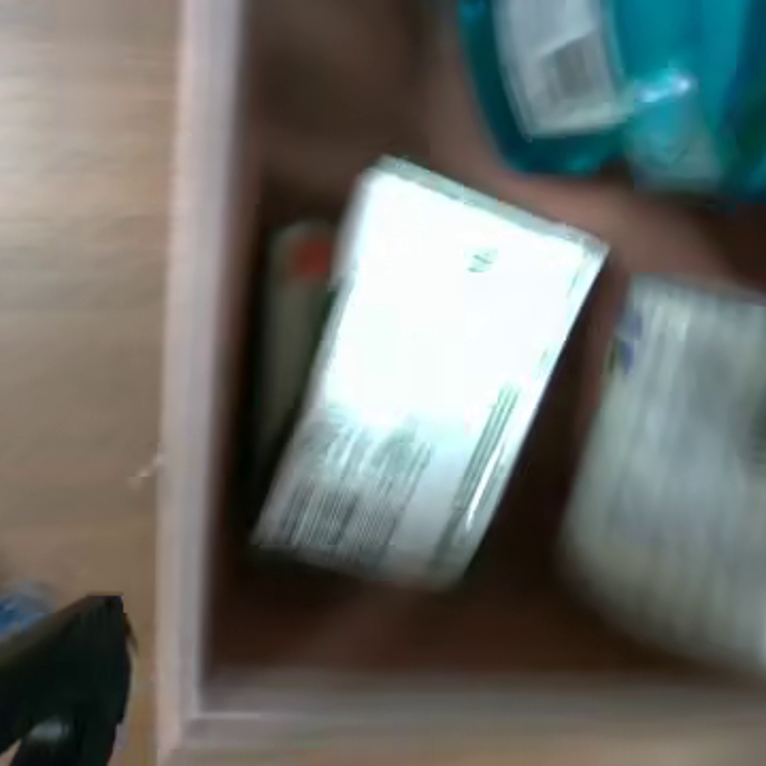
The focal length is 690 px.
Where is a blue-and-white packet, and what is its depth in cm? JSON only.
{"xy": [741, 469], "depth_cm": 16.6}
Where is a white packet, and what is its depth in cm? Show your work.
Position in the image: (424, 384)
Endpoints: (337, 570), (491, 198)
Apparent size = sqrt((491 - 337)^2 + (570 - 198)^2) = 403 px
Real size: about 9.2 cm
Distance = focal length * real size / apparent size = 690 * 9.2 / 403 = 15.8 cm
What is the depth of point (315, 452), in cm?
15.3
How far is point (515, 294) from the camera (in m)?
0.151
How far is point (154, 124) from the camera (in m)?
0.175
